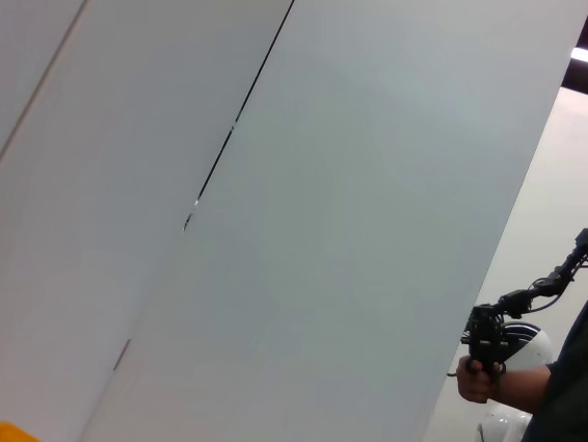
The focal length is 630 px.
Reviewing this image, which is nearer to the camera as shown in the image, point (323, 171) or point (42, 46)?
point (42, 46)

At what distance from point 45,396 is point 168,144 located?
306 millimetres

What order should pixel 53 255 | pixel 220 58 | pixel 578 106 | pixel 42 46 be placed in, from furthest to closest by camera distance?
pixel 578 106 → pixel 220 58 → pixel 53 255 → pixel 42 46

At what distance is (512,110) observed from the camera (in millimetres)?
884

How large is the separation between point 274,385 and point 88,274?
0.287 m

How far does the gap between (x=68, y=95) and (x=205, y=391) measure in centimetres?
43.9

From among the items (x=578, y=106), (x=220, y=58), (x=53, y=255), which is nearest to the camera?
(x=53, y=255)

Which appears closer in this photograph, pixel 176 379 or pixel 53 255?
pixel 53 255

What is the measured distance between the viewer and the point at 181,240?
0.849m

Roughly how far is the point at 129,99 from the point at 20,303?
214 millimetres

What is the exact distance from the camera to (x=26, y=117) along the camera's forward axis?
0.480 meters

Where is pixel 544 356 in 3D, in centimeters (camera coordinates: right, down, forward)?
(78.8, 42.6, 202.9)

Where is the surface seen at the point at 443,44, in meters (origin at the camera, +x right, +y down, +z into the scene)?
(0.208, -0.248, 0.902)

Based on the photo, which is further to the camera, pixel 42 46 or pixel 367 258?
pixel 367 258

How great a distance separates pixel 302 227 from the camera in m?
0.853

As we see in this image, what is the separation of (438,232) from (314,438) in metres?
0.312

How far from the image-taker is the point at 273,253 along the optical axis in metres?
0.846

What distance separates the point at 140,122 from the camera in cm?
64.1

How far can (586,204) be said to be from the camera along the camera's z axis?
10.448 feet

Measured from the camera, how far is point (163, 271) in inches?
33.05

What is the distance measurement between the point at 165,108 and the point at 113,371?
0.356m

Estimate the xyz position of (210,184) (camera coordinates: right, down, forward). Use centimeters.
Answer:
(-11.5, -5.0, 86.4)

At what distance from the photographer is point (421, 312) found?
82.9 centimetres
